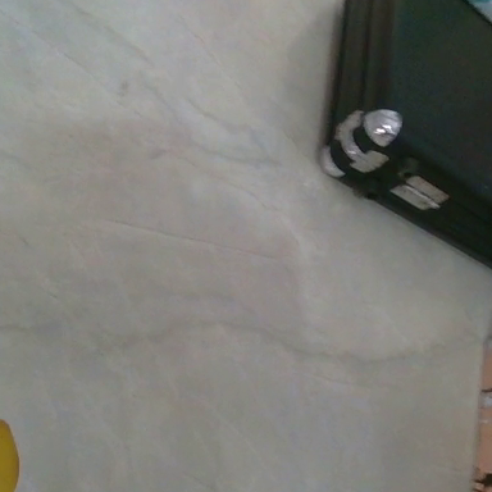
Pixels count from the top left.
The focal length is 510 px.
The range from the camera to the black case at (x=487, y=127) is 14 inches.
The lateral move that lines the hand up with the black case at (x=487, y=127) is 6 inches right.
